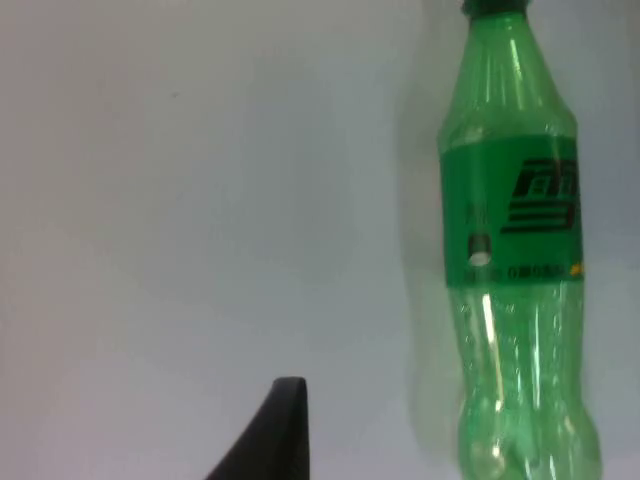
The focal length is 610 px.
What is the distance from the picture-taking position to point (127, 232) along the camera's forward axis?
293mm

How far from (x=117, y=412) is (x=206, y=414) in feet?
0.14

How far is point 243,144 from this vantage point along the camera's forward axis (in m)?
0.30

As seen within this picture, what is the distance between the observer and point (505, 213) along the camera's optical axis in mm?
248

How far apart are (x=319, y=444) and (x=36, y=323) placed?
144mm

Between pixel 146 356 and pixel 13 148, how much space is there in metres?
0.12

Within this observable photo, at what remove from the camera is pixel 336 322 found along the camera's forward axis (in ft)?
0.97

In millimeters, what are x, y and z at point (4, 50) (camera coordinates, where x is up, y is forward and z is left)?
(96, 295, 152)

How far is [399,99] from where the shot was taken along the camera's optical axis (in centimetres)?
30.4

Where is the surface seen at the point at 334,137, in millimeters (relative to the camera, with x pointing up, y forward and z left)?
(56, 301, -5)

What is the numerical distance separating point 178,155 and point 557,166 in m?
0.17

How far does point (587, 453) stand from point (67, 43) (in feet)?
1.02

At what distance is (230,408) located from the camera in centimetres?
29.2

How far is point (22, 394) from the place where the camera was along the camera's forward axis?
0.29 m

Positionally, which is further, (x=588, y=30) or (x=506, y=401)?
(x=588, y=30)

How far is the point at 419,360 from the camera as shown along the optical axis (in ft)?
0.98

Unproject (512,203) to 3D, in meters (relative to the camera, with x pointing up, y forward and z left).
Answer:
(0.019, 0.248, -0.076)

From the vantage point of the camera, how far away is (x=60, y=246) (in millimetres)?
291

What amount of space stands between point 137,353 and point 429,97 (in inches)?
7.40
